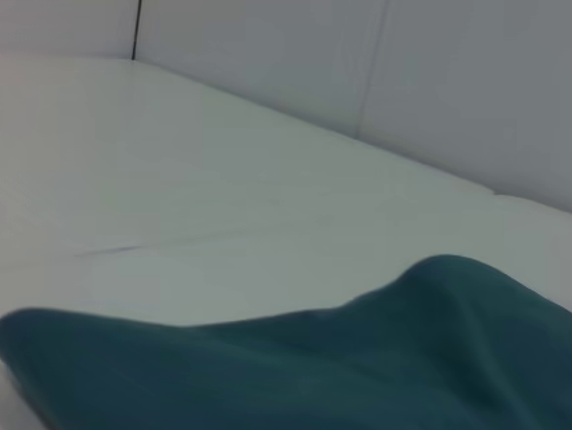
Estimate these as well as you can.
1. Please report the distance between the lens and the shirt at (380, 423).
Around 316 millimeters.
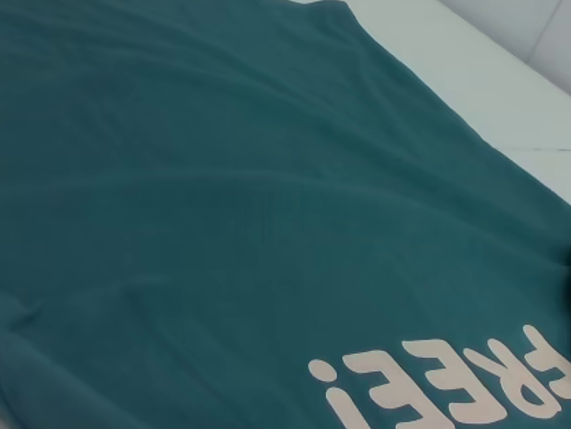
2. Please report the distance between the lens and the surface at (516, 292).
Around 490 millimeters.
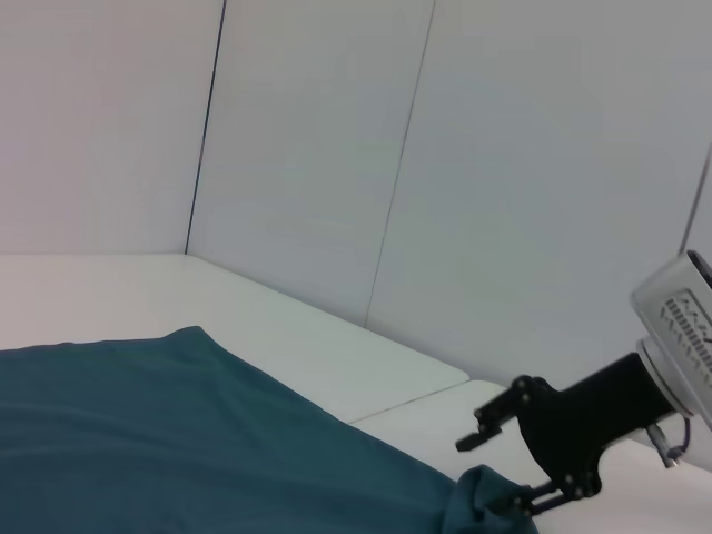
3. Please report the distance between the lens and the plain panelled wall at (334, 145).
Around 1038 millimeters.
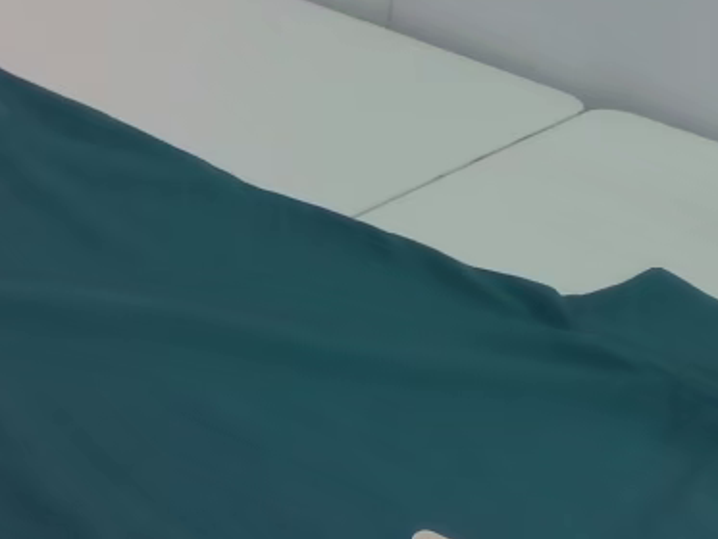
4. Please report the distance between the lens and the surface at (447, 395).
Around 462 millimeters.
